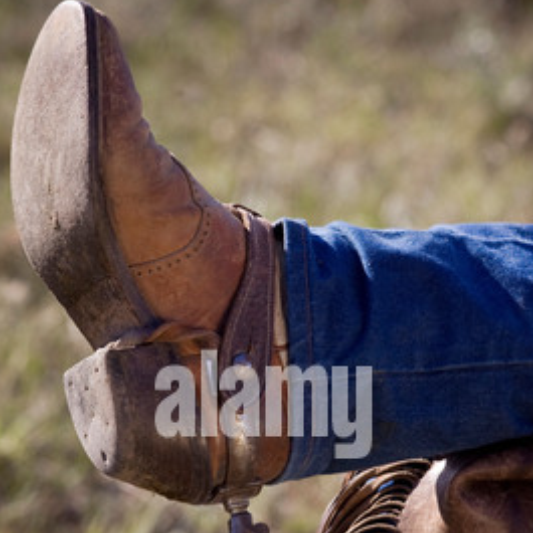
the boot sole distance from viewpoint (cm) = 102.7
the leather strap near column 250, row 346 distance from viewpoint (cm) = 102.6
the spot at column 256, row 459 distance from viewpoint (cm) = 102.6
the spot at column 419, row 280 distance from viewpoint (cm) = 102.8
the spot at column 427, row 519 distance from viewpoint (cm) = 108.2
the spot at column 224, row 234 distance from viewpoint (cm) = 104.1
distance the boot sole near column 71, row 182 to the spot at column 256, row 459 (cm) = 17.8
